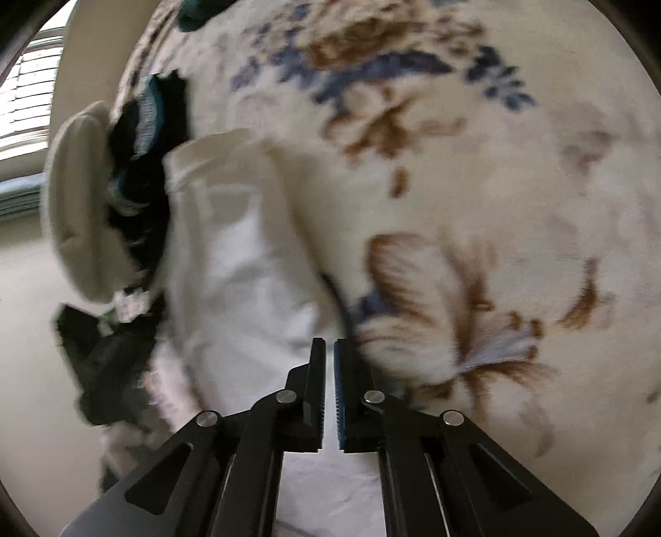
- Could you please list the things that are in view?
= In view are a black gripper, a floral blanket, a white piece of fabric, a rounded off-white item, several dark fabric items, a wall and a window with blinds.
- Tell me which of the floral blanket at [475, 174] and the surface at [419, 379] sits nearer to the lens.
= floral blanket at [475, 174]
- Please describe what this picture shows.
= A wrist-mounted or hand-held camera looks past two dark gripper fingers at a cream floral blanket with white fabric and dark clothing-like items lying on it, near a window with blinds.
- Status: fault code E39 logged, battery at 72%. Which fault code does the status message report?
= Fault code E39.
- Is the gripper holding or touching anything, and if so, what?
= The gripper does not appear to be holding anything, although its fingertips are positioned over the white fabric.
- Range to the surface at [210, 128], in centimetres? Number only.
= 20.5
